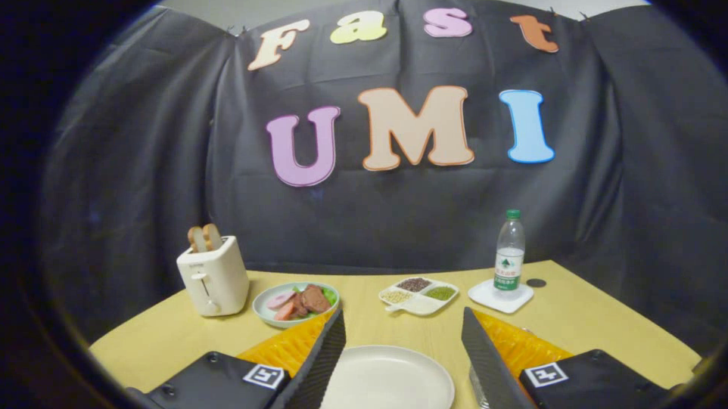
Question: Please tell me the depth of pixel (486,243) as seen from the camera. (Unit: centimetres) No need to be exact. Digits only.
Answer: 72

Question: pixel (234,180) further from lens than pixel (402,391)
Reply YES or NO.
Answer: YES.

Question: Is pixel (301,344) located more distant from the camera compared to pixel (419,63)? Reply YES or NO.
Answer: NO.

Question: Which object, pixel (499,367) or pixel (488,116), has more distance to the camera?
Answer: pixel (488,116)

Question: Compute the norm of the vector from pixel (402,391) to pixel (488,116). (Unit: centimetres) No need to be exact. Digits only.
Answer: 83

